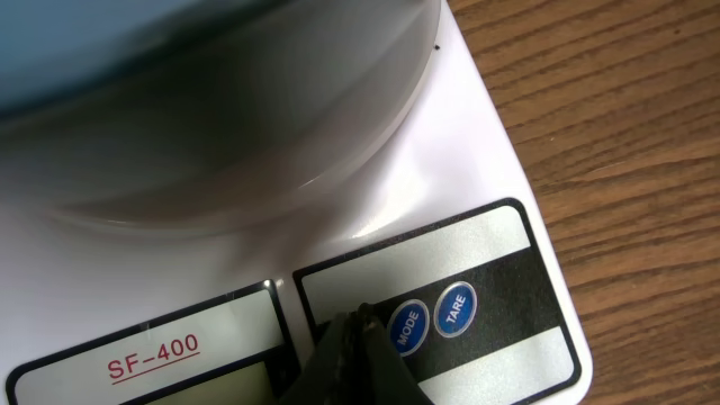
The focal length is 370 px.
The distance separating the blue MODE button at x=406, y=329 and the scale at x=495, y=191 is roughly 46 millimetres.
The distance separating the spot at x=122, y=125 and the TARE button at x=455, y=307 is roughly 105 millimetres.
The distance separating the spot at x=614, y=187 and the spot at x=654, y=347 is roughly 55 millimetres.
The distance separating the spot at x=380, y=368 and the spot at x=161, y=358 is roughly 61 millimetres.
